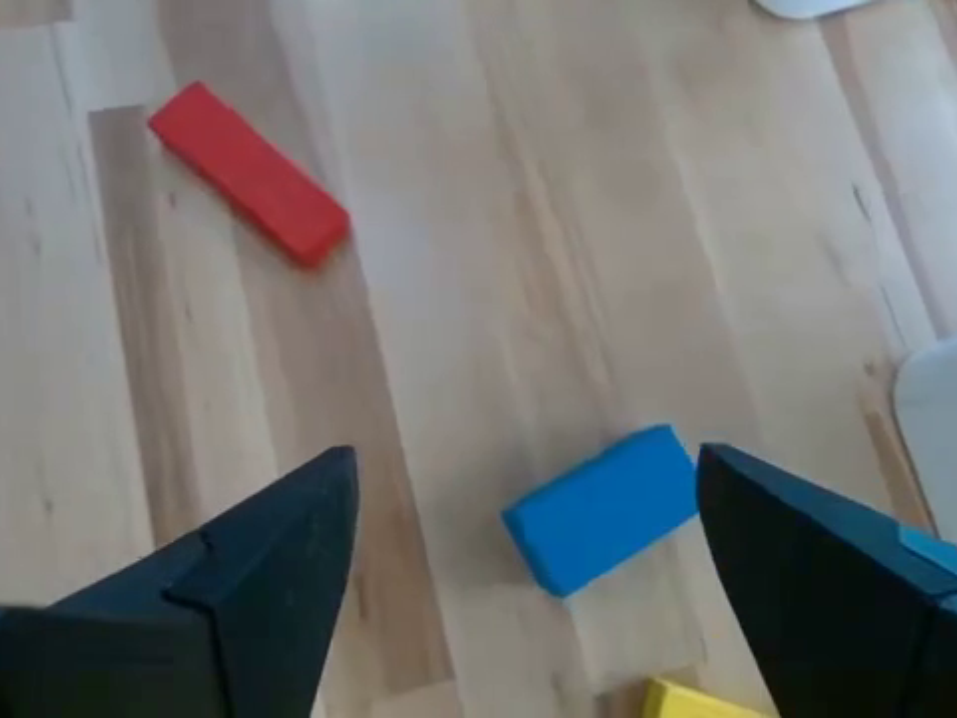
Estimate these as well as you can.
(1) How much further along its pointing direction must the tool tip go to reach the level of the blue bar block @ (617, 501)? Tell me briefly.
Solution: Estimated 82mm.
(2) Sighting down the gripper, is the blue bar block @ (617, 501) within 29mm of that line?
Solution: no
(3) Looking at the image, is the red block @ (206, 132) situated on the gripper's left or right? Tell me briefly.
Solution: I'd say left.
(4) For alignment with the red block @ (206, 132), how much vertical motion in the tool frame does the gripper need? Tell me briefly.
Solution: You need 51mm up.
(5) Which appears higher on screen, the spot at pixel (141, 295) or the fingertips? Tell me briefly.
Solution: The spot at pixel (141, 295) is higher in the picture.
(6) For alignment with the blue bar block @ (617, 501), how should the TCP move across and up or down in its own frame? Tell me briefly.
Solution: Go 35mm right and 59mm down.
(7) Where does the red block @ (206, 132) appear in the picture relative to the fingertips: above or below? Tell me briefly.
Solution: The red block @ (206, 132) appears above the fingertips in the picture.
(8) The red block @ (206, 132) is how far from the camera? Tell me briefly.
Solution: The depth is 230mm.
